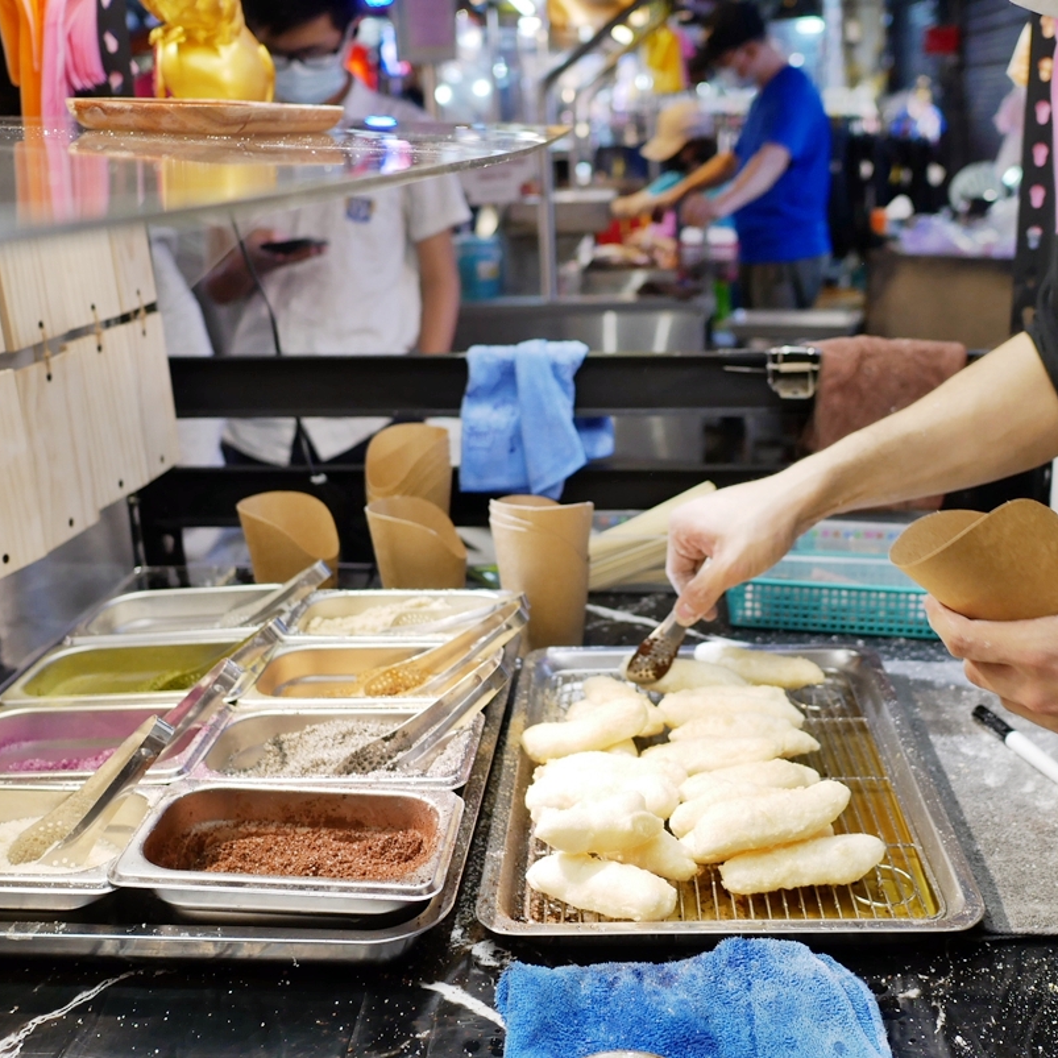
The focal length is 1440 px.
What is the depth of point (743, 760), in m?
0.982
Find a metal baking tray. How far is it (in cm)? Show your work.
Location: (704, 903)
Edge pixels: (494, 818), (950, 822)
Size in pixels = √((950 - 494)² + (822 - 818)²) = 456 px
Real size ≈ 28.8 cm
Depth = focal length · real size / size in pixels = 1440 · 28.8 / 456 = 90.9 cm
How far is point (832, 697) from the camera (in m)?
1.139
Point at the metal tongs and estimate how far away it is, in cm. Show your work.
Location: (135, 759)
Edge pixels: (17, 863), (279, 621)
Size in pixels = √((279 - 17)² + (863 - 621)²) = 357 px
Real size ≈ 23.2 cm
Depth = focal length · real size / size in pixels = 1440 · 23.2 / 357 = 93.6 cm
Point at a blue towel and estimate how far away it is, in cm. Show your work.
Location: (697, 1005)
Edge pixels: (498, 1009), (874, 1005)
Size in pixels = √((874 - 498)² + (1009 - 1005)²) = 376 px
Real size ≈ 20.1 cm
Depth = focal length · real size / size in pixels = 1440 · 20.1 / 376 = 77.0 cm
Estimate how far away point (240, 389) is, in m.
1.397
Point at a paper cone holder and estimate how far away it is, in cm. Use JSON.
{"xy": [999, 561], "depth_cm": 73.5}
